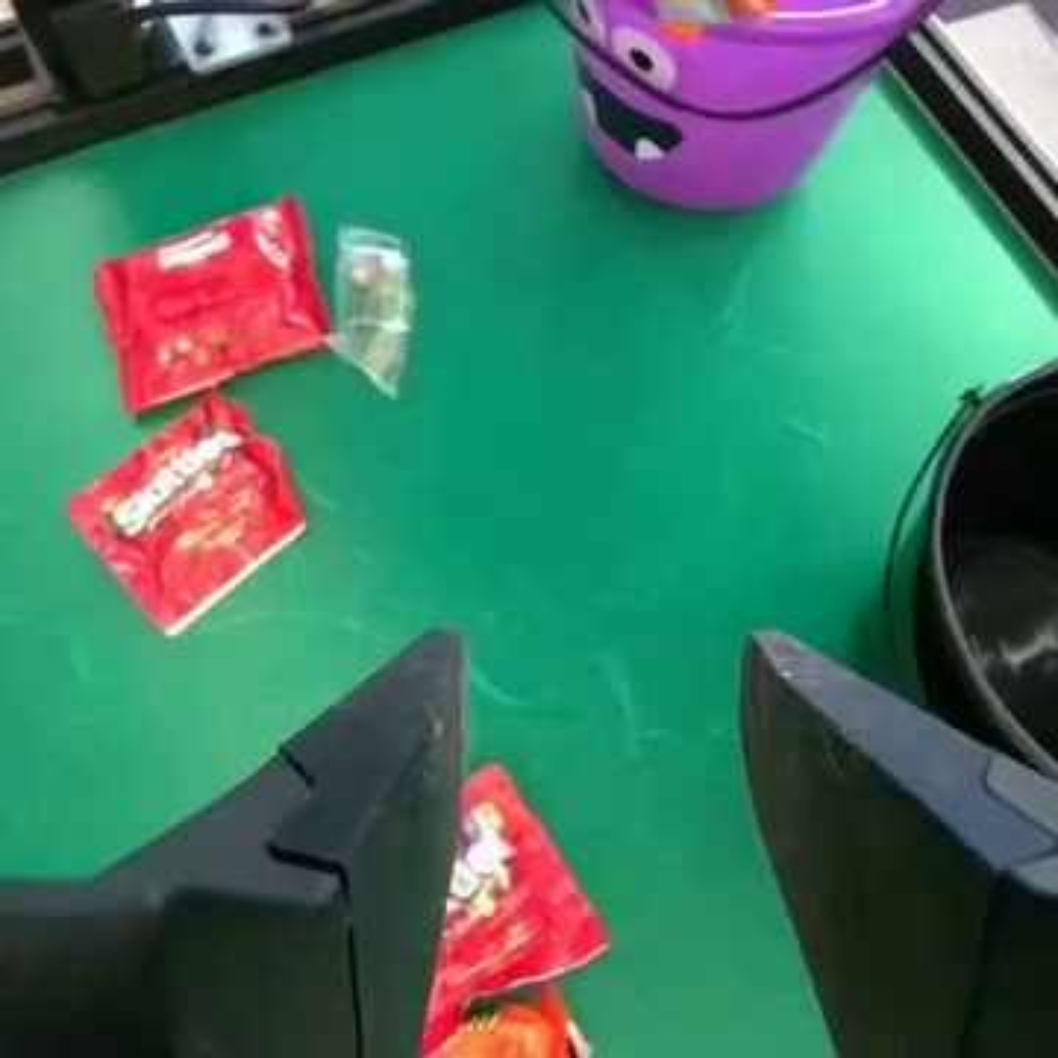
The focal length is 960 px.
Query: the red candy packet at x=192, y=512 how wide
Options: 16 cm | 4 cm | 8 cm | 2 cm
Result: 8 cm
